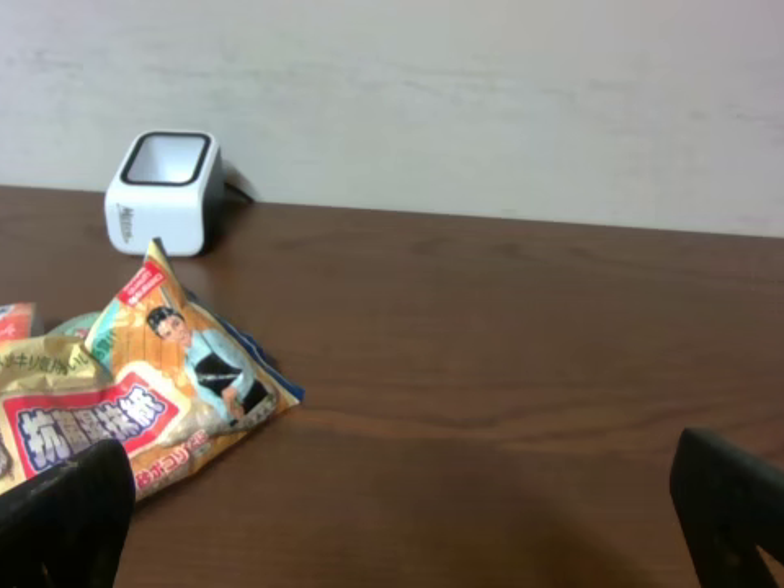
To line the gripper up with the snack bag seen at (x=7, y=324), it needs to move 25.3 cm left.
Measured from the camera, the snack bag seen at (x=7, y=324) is 34.3 cm away.
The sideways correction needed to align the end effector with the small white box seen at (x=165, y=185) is 20.5 cm left.
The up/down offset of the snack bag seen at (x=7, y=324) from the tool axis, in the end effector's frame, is 9.0 cm down.
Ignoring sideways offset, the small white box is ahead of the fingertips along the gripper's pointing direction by 39.6 cm.
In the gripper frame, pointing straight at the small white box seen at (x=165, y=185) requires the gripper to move down.
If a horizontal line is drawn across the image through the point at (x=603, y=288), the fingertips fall below it.
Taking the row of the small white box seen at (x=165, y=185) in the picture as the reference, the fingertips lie below it.
